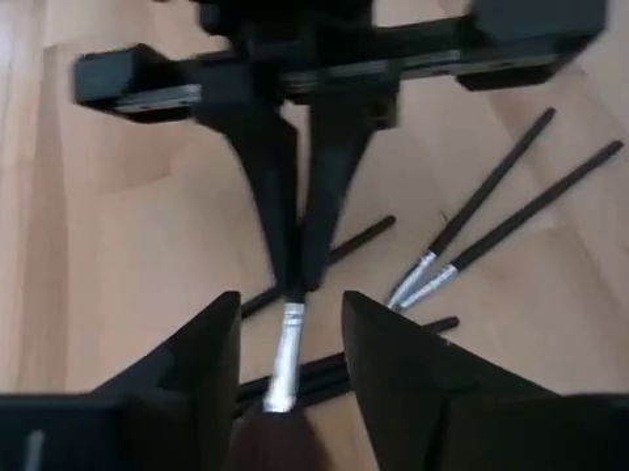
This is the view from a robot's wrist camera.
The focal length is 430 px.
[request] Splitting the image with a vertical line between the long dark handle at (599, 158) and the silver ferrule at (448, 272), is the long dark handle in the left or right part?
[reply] Right.
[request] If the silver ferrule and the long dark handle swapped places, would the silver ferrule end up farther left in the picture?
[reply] No.
